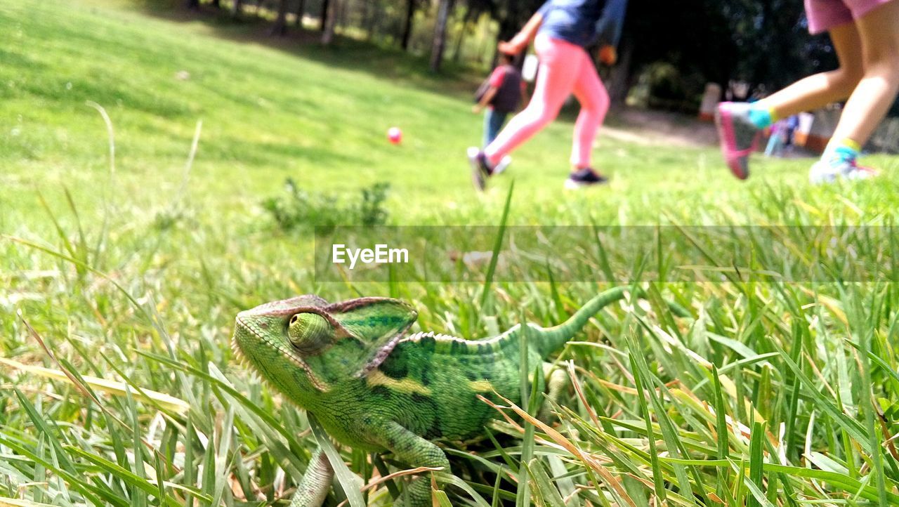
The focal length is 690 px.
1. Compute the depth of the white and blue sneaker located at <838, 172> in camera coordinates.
71.5 inches.
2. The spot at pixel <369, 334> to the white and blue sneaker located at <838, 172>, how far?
Somewhere around 60.9 inches.
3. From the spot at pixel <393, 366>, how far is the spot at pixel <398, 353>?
0.6 inches
